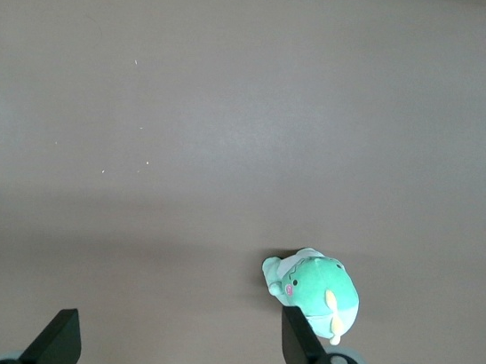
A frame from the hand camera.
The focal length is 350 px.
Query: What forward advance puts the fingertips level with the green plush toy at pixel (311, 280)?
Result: 29.9 cm
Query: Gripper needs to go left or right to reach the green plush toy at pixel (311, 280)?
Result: Right
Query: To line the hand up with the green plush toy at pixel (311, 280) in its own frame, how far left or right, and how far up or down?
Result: 16.3 cm right, 10.4 cm down
